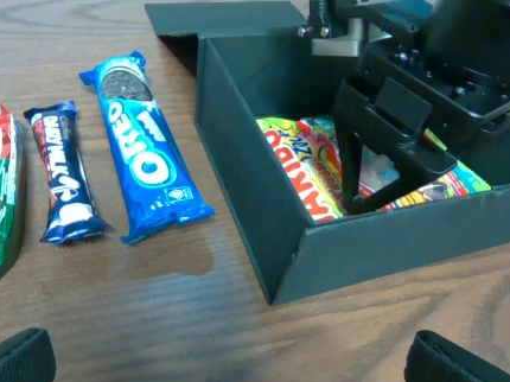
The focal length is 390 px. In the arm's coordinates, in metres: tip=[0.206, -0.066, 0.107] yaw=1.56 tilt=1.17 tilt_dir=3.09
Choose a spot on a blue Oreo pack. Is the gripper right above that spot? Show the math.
Blue Oreo pack: pixel (165, 202)
Spot straight below the gripper: below the image
Offset right in the image ≈ -0.028 m
Offset up in the image ≈ 0.124 m
Image right, in the arm's axes = (cos(yaw), sin(yaw)) = (cos(1.56), sin(1.56)) = (0.011, 1.000)
Image up, in the arm's axes = (-sin(yaw), cos(yaw)) = (-1.000, 0.011)
Move = offset right · image right + offset up · image up = -0.028 · (0.011, 1.000) + 0.124 · (-1.000, 0.011) = (-0.124, -0.027) m
Goal = tip + move = (0.206, -0.066) + (-0.124, -0.027) = (0.082, -0.093) m
Length of the move = √((-0.124)² + (-0.027)²) = 0.127 m
Lined up (within 0.02 m)? 0.127 ≥ 0.02, so no
